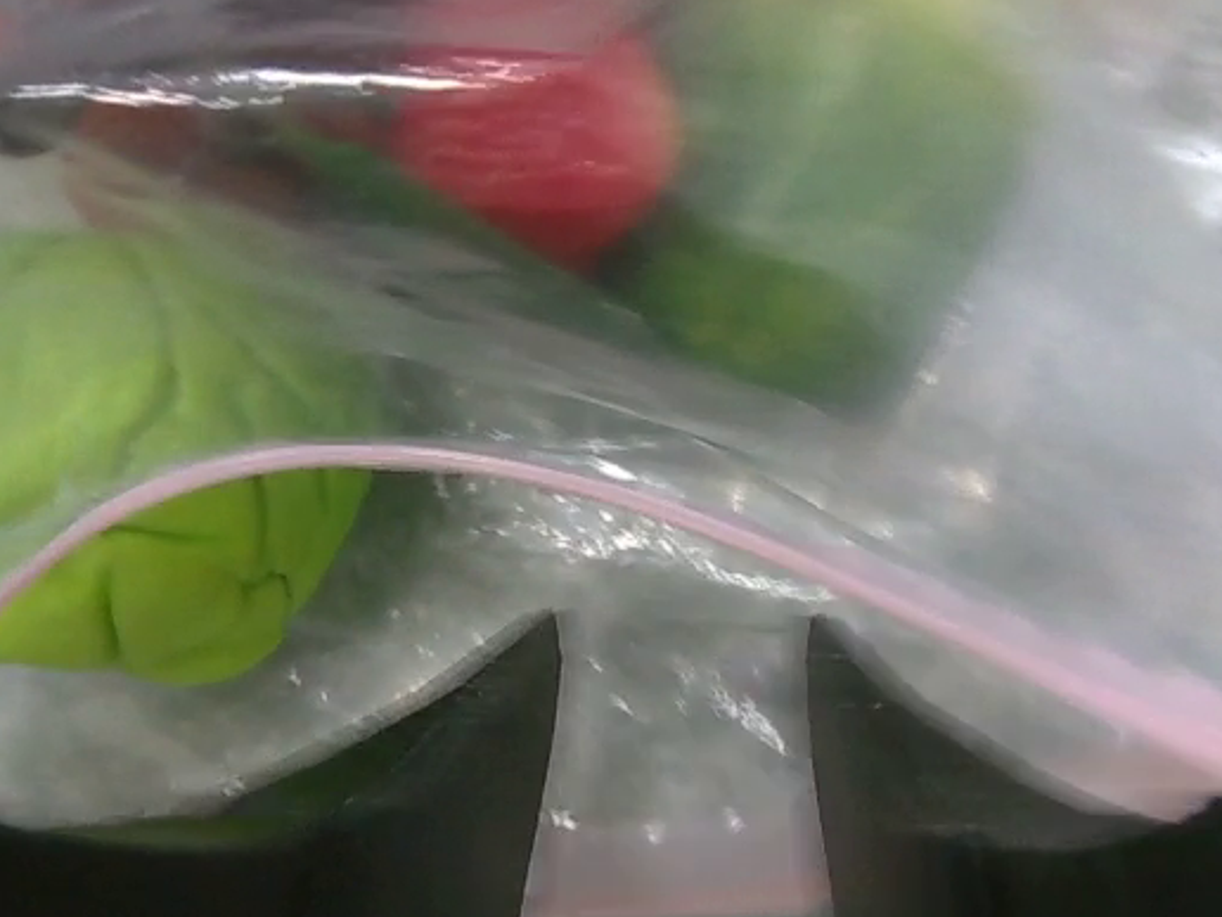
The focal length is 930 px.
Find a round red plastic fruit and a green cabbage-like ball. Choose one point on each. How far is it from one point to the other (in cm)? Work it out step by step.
Round red plastic fruit: pixel (555, 145), depth: about 14.7 cm
Green cabbage-like ball: pixel (107, 358), depth: about 12.3 cm
Gap in the image plane: about 6.8 cm
Depth gap = 14.7 - 12.3 = 2.4 cm
Total distance = sqrt(gap in the image plane^2 + depth gap^2) = sqrt(6.8^2 + 2.4^2) = 7.2 cm
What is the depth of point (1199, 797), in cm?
16.8
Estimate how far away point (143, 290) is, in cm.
12.8
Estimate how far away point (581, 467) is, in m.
0.175
